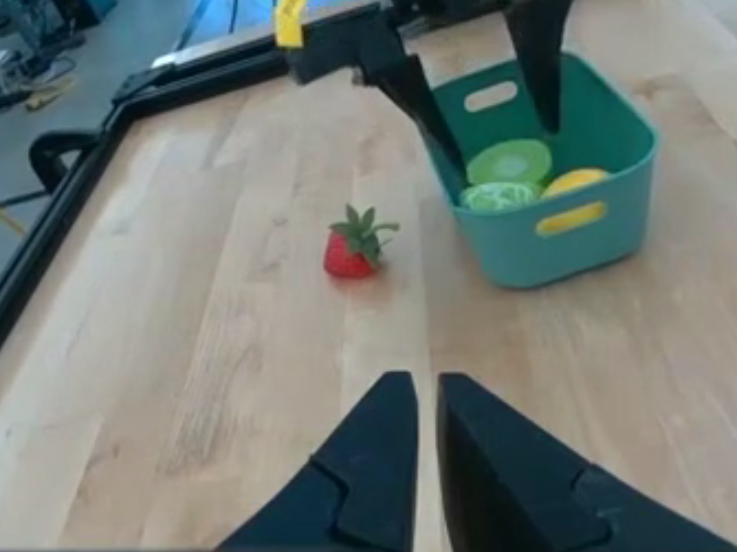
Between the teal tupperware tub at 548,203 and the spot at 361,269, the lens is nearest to the teal tupperware tub at 548,203.
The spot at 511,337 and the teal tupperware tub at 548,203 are 68 millimeters apart.
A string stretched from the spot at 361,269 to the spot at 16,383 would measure 235 millimeters.
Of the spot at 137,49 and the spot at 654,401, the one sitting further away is the spot at 137,49.
